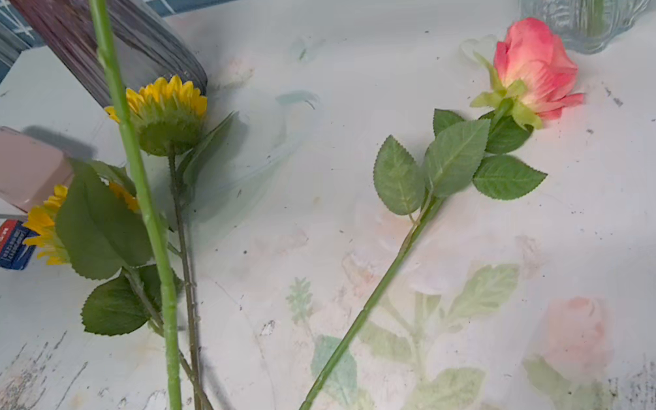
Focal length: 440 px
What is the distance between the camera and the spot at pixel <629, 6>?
around 11.8 inches
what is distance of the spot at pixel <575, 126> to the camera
around 12.2 inches
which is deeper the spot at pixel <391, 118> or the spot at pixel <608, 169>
the spot at pixel <391, 118>
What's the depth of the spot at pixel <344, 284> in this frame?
around 13.3 inches
